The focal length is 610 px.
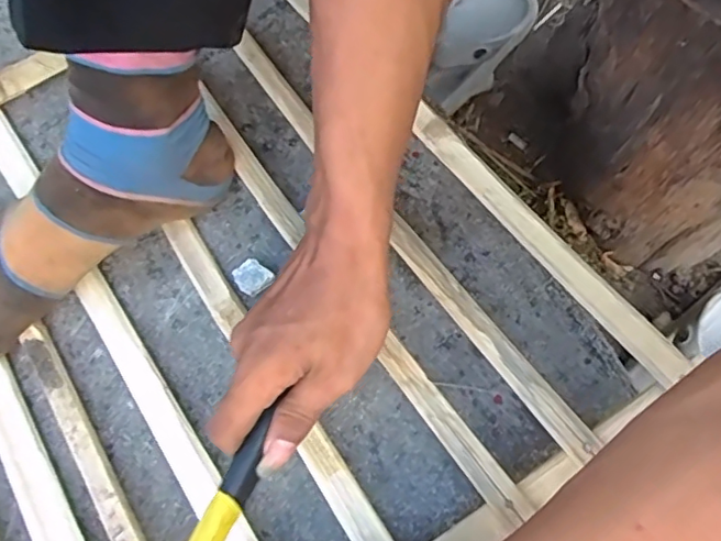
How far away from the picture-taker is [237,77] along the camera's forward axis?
0.509m

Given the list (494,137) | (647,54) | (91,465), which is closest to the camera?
(91,465)

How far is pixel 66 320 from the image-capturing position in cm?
44.9

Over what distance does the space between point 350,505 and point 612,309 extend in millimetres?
207

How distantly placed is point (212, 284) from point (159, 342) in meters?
0.057

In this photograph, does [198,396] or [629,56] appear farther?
[629,56]

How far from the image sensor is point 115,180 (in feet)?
1.273

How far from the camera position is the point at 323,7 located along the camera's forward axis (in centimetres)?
28.6

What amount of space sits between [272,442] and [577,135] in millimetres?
503

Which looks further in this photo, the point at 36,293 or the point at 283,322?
the point at 36,293

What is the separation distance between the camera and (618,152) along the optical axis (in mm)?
585

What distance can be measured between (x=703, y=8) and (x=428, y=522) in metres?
0.398

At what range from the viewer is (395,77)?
29.3 centimetres

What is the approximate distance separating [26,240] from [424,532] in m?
0.317

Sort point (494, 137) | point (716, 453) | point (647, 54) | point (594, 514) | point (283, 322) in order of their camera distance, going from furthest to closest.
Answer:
point (494, 137)
point (647, 54)
point (283, 322)
point (594, 514)
point (716, 453)

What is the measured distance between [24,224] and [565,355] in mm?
373

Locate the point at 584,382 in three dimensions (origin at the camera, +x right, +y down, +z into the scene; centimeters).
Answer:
(15.2, 7.6, 41.7)

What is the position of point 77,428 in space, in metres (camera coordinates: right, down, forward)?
(-0.187, 0.104, 0.407)

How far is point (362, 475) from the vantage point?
0.404m

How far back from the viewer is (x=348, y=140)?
294mm

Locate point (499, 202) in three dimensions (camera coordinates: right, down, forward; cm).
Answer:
(9.8, -4.8, 43.5)

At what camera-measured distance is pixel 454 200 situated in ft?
1.528

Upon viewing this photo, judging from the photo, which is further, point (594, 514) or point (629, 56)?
point (629, 56)
